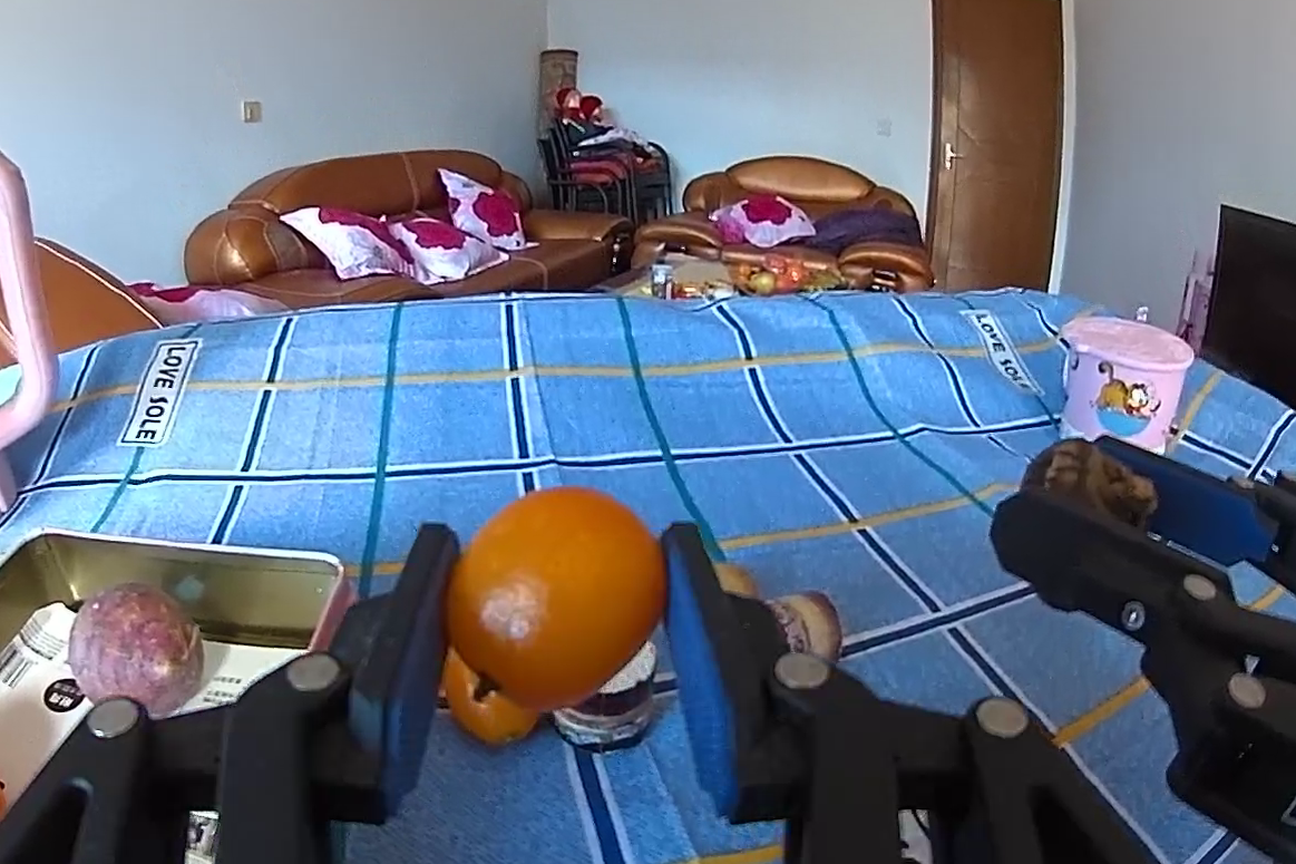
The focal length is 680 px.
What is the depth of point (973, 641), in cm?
22.0
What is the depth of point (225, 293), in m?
1.42
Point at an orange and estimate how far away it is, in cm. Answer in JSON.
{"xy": [555, 592], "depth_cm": 10.0}
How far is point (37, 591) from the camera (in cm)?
21.2
